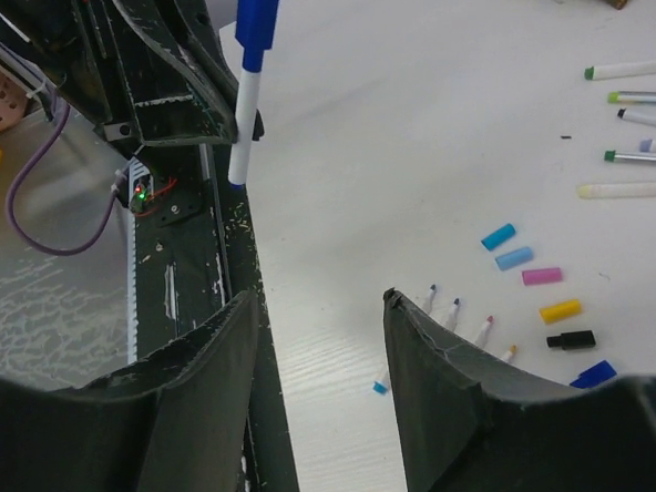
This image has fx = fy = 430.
**Say the depth of point column 370, row 305. Report lengths in cm. Answer in a sentence.**
It's 42.2 cm away.

**distance camera point column 473, row 316
Report lengths in cm. Tell me briefly.**
About 38.6 cm.

**Quick sanity check: point column 150, row 214 more than 100 cm out from the camera? True or false?**
false

**i need the depth for point column 255, row 373
Report lengths in cm. Tell me briefly.**
43.6 cm from the camera.

**Compare the depth of point column 48, row 132 and point column 424, row 85. Which is farther? Answer in a sentence.**
I think point column 48, row 132.

